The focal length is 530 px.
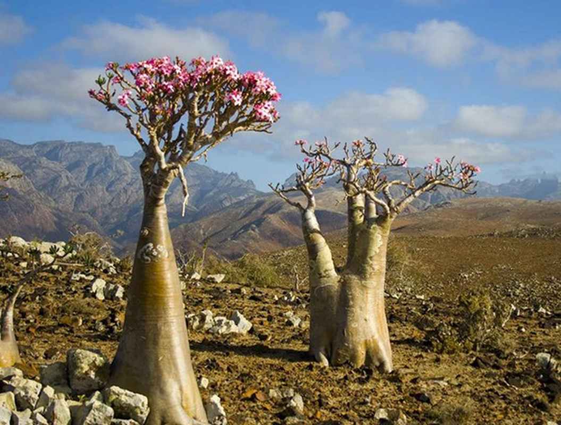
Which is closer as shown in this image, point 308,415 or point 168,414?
point 168,414

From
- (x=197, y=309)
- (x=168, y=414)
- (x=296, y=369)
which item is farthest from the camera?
(x=197, y=309)

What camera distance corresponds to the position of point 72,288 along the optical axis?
12453 millimetres

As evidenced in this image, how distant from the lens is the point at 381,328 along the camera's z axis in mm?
8375

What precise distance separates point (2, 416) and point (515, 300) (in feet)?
60.5

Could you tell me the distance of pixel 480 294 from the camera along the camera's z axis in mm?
10789

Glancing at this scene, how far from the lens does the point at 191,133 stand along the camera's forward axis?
5.62 metres

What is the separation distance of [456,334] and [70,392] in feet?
24.0

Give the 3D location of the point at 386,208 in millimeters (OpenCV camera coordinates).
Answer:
(1733, -65, 8602)

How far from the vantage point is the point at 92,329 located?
9.64 metres

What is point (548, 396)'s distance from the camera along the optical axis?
24.5 feet

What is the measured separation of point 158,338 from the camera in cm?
555

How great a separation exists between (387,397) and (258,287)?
33.6 feet

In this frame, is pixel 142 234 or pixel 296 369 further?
pixel 296 369

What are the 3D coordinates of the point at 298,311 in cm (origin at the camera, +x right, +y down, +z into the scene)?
(43, 244, 1305)

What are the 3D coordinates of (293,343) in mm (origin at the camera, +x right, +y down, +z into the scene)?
(244, 2405, 9688)

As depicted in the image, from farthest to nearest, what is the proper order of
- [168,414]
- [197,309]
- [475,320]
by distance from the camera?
[197,309], [475,320], [168,414]

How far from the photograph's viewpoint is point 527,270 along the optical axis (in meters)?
26.9

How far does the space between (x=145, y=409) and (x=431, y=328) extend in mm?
7843

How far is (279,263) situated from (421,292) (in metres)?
9.89

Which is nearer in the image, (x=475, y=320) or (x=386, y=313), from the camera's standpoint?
(x=475, y=320)

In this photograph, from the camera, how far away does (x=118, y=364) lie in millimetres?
5648

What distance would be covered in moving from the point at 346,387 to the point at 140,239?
3.65m
